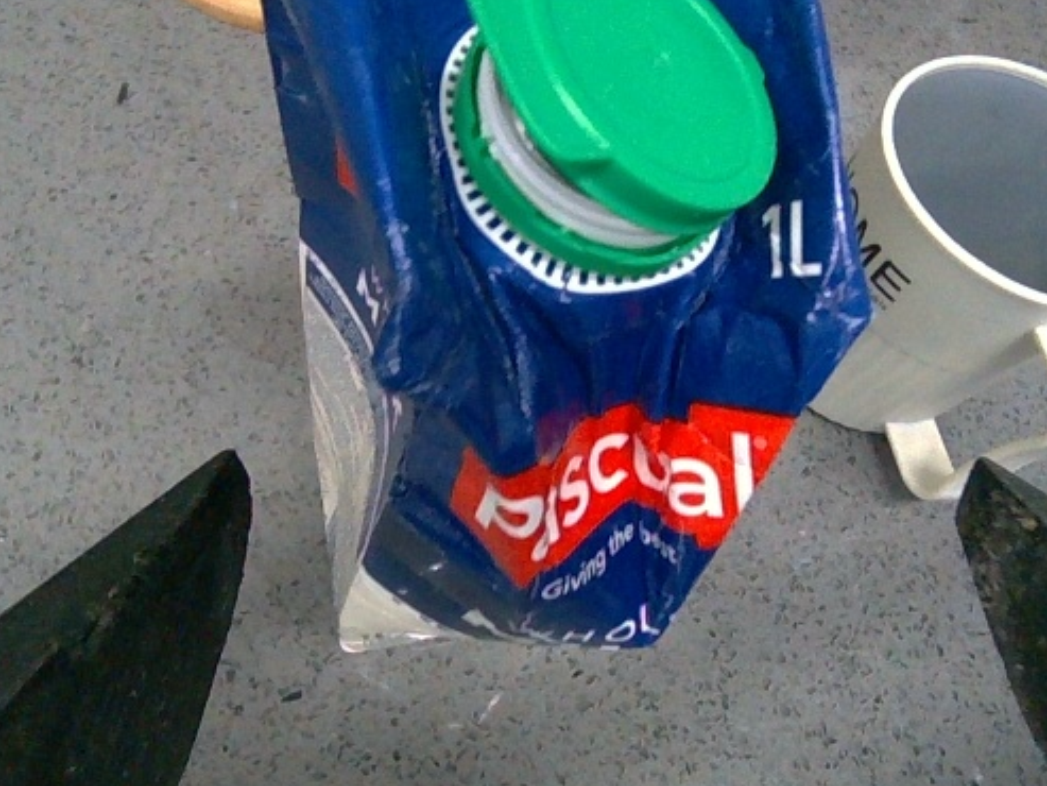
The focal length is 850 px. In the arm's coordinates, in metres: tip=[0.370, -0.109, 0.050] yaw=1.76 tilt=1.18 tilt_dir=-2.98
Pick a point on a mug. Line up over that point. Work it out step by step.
Mug: at (1016, 215)
Spot straight below the gripper: (603, 487)
Error right in the image ≈ 0.154 m
Error up in the image ≈ 0.146 m
Image right, in the arm's axes = (cos(yaw), sin(yaw)) = (cos(1.76), sin(1.76)) = (-0.188, 0.982)
Image up, in the arm's axes = (-sin(yaw), cos(yaw)) = (-0.982, -0.188)
Move = error right × image right + error up × image up = 0.154 × (-0.188, 0.982) + 0.146 × (-0.982, -0.188) = (-0.172, 0.124) m
Target = tip + move = (0.370, -0.109) + (-0.172, 0.124) = (0.198, 0.015) m
Distance to move = √((-0.172)² + 0.124²) = 0.212 m
Already lined up (within 0.02 m)? 0.212 ≥ 0.02, so no
